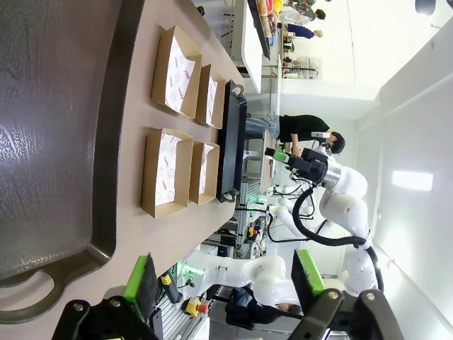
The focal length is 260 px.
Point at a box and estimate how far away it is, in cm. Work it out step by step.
Location: (185, 146)
Endpoints: (163, 215), (170, 130)
Apparent size = √((170 − 163)² + (215 − 130)²) = 85 px
Actual size ≈ 15.6 cm
Distance from the camera = focal length × actual size / apparent size = 260 × 15.6 / 85 = 47.7 cm
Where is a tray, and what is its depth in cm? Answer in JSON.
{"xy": [65, 74], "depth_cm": 21.8}
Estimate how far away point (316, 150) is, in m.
0.719
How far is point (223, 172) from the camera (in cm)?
82.6
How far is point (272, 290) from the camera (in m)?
0.846
